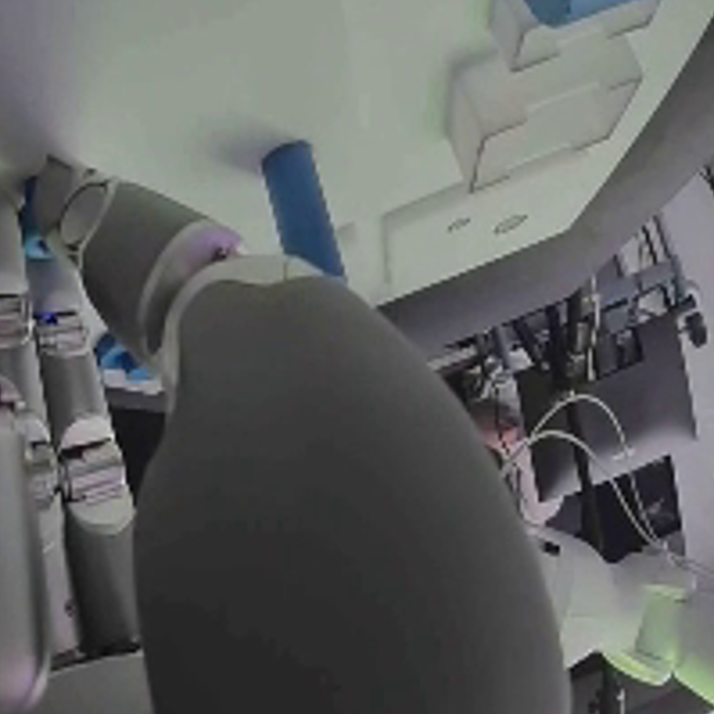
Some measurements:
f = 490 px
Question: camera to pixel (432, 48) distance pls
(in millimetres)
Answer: 144

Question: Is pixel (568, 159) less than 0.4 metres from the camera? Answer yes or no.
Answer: yes

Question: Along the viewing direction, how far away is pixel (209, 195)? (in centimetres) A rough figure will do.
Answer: 15

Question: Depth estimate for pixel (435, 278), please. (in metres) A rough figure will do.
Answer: 0.38

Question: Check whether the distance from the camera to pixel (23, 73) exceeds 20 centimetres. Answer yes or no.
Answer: no

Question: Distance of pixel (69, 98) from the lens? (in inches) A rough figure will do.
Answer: 4

